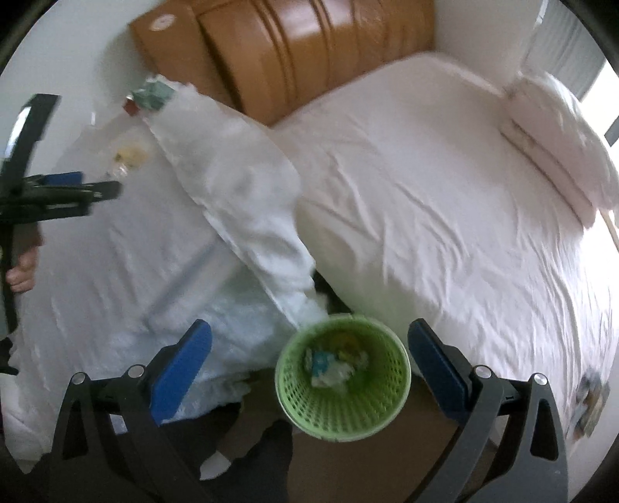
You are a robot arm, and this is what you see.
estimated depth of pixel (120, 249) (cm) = 21
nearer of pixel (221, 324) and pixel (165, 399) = pixel (165, 399)
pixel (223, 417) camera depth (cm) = 63
